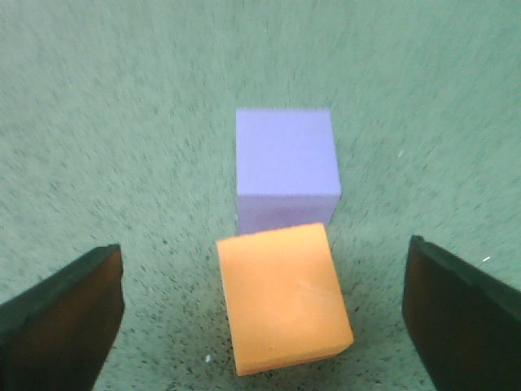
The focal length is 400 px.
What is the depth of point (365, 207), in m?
0.292
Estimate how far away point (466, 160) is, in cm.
31.8
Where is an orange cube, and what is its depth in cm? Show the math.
Position in the image: (288, 318)
Endpoints: (270, 230), (297, 364)
Size in pixels = sqrt((297 - 270)**2 + (364 - 230)**2) = 137 px
Real size ~ 6.6 cm
Depth = focal length * real size / size in pixels = 400 * 6.6 / 137 = 19.3 cm
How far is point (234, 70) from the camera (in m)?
0.356
